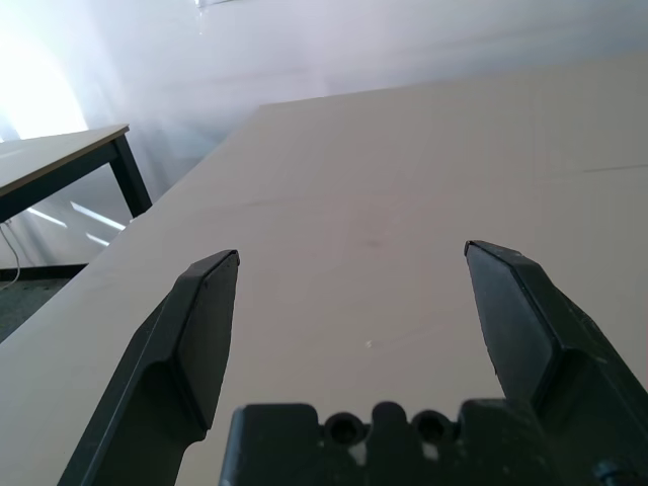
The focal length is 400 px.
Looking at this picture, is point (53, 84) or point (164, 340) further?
point (53, 84)

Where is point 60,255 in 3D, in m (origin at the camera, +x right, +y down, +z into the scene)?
(-1.376, 0.058, 2.090)

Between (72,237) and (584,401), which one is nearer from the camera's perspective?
(584,401)

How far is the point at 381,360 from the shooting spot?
253mm

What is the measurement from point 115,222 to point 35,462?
190.5 cm

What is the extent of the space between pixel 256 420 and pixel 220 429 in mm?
174

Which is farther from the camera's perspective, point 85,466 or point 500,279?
point 500,279

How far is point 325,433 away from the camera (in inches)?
2.45

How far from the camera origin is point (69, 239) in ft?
6.66

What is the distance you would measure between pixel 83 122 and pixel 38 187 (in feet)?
3.00

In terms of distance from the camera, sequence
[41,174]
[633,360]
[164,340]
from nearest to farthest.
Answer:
[164,340] < [633,360] < [41,174]

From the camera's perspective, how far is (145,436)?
7.6 cm

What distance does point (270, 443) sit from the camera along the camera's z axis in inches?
2.42

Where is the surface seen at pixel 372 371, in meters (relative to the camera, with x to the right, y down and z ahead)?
(0.030, 0.078, 0.247)

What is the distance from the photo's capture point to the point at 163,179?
1.75m

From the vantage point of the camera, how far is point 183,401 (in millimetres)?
87

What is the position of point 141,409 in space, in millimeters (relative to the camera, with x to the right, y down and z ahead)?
(-35, 31, 76)

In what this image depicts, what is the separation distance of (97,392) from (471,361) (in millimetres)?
245

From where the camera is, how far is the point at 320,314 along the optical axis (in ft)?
0.99

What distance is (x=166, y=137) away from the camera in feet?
5.38

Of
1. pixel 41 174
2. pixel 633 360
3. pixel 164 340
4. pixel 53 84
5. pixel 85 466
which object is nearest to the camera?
pixel 85 466

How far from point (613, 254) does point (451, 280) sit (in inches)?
4.96
